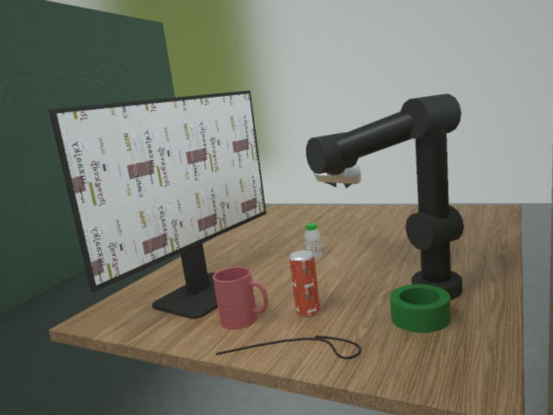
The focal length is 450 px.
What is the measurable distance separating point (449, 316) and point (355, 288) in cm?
25.2

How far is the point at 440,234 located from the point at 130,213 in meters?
0.642

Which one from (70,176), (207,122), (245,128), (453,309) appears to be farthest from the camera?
(245,128)

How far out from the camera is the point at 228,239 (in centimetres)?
158.5

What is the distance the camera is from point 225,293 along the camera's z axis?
0.933m

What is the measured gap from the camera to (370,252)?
4.260 feet

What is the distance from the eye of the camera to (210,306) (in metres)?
1.051

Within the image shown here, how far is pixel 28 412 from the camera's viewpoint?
2.313 meters

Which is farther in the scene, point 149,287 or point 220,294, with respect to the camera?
point 149,287

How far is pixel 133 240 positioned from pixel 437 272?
0.647 meters

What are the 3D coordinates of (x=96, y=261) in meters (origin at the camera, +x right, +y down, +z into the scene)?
(-0.353, 0.106, 0.892)

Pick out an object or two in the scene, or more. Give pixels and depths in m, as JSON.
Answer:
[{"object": "bottle", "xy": [313, 240], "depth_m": 1.284}, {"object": "monitor", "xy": [160, 186], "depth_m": 1.012}]

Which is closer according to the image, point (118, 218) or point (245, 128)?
point (118, 218)

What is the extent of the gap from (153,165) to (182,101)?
0.569ft

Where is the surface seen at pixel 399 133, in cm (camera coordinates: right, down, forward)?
(24.8, -14.9, 91.7)

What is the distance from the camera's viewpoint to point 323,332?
895 mm

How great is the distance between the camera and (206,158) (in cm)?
112.5

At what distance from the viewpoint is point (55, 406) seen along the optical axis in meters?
2.335
